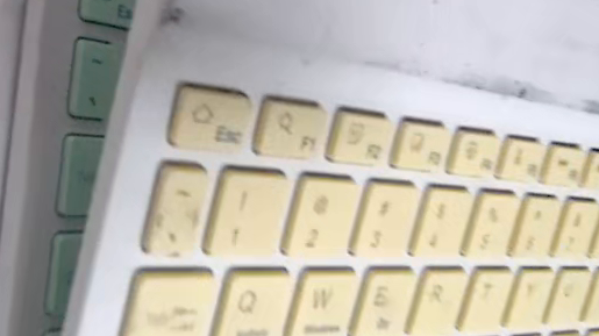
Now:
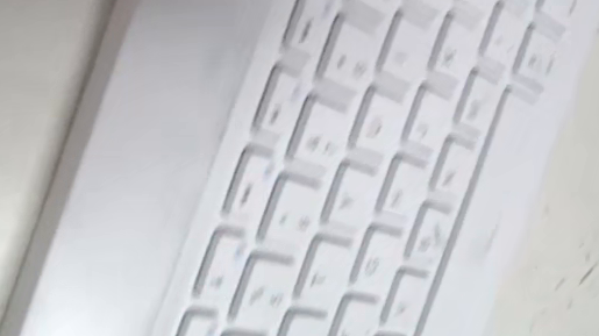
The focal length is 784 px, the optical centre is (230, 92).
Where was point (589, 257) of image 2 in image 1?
out of view
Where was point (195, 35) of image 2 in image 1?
out of view
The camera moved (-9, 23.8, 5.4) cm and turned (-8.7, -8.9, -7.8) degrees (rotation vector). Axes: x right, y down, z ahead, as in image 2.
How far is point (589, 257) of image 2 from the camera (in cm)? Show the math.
Same point in image 1: out of view, so can't triangulate
Depth by eye ≈ 26.8 cm
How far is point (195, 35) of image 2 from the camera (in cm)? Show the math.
Same point in image 1: out of view, so can't triangulate
Depth by eye ≈ 14.9 cm
